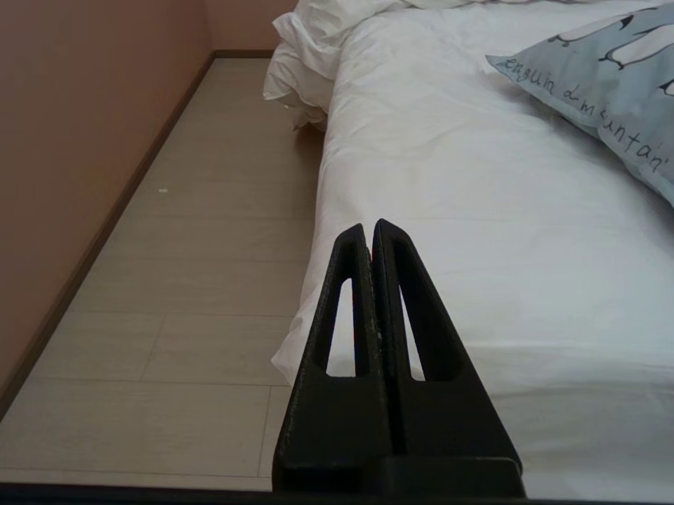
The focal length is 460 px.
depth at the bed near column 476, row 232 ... 509 mm.
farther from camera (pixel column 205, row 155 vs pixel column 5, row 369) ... Pixel column 205, row 155.
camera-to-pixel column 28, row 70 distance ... 1051 mm.
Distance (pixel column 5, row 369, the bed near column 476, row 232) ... 1042 mm.
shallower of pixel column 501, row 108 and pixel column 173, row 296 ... Pixel column 501, row 108.
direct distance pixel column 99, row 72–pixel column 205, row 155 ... 471 mm.
